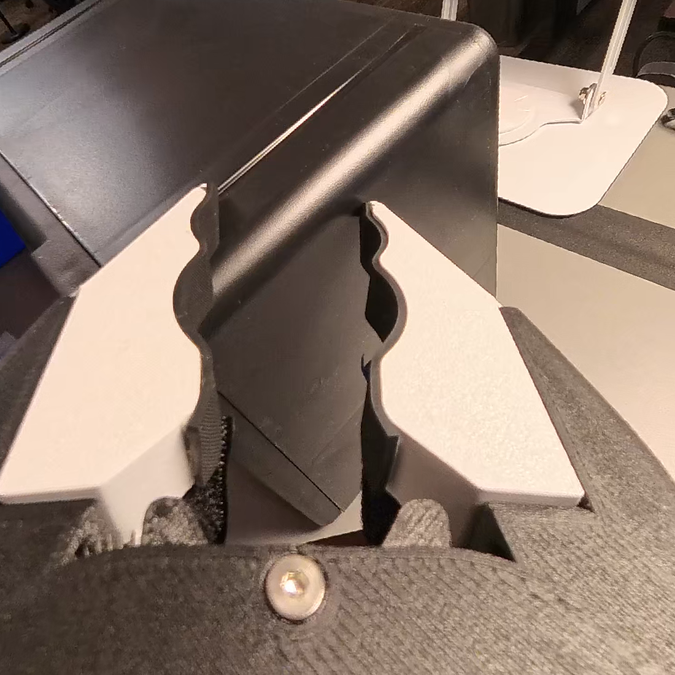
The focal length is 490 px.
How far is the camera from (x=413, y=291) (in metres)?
0.099

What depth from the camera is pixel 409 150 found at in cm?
15.3

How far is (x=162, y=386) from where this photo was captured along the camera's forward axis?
77 mm

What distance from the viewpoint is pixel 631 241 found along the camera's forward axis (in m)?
0.348

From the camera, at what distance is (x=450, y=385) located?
0.272 ft

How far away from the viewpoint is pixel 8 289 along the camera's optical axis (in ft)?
1.542

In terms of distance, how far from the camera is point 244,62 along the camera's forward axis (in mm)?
179

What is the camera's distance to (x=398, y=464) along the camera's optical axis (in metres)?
0.077

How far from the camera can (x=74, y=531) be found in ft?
0.201

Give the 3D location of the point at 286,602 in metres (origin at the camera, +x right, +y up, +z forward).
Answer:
(-0.006, -0.027, 0.059)
